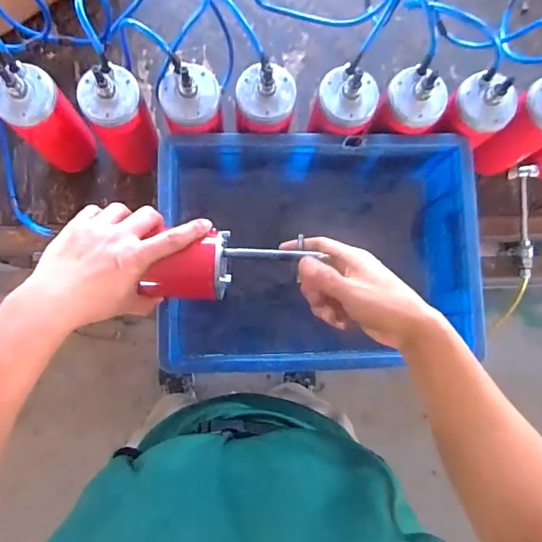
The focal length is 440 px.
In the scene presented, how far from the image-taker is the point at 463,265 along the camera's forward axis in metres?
0.569

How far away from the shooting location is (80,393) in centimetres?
136.5

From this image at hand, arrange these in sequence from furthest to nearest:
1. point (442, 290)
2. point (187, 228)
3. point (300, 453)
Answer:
point (442, 290), point (187, 228), point (300, 453)

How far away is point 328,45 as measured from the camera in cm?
73.8

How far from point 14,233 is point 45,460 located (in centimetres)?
94.0

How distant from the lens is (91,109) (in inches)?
20.51

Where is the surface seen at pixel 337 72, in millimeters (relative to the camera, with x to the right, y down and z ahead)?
(81, -241, 553)

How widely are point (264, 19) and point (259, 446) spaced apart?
0.655 m

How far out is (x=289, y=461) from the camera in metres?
0.390

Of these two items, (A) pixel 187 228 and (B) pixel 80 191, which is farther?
(B) pixel 80 191

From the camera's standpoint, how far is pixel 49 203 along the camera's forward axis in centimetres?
66.2

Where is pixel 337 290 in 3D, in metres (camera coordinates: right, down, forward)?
(0.064, 0.019, 0.429)

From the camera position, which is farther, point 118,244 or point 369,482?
point 118,244

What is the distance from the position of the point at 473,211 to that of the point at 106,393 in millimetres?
1218

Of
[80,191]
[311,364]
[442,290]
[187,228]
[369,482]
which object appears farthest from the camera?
[80,191]

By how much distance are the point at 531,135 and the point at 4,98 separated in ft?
2.316

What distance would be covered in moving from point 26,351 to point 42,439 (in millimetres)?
1149

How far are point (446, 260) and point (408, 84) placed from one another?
0.229 metres

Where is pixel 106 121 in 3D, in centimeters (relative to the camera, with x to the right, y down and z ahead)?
(-19.5, -17.5, 52.7)

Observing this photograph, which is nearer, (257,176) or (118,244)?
(118,244)

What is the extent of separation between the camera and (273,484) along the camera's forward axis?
13.94 inches

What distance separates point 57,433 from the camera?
52.13 inches

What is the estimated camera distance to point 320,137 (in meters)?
0.576
